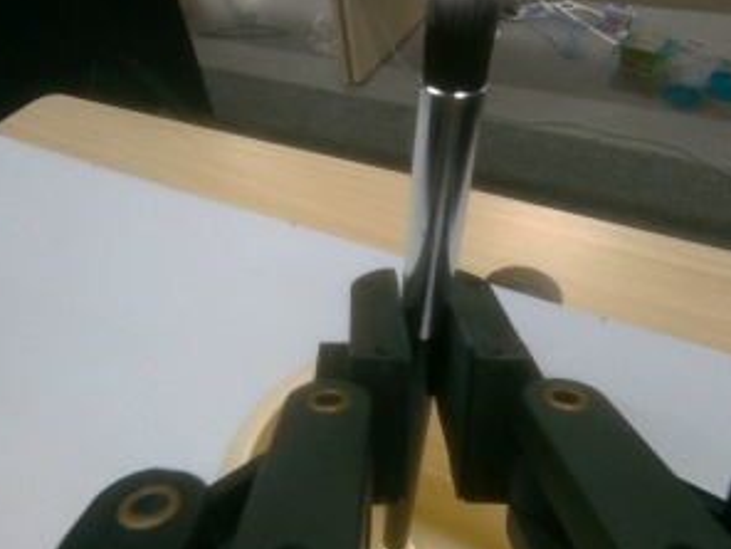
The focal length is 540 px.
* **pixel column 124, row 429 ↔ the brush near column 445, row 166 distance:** 0.26 m.
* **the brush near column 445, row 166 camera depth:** 0.07 m.
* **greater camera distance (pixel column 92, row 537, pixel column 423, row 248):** Pixel column 423, row 248.
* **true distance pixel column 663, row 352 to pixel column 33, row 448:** 0.33 m.
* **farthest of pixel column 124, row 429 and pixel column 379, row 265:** Pixel column 379, row 265.
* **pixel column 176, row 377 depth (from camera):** 0.30 m.
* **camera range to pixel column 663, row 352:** 0.28 m.
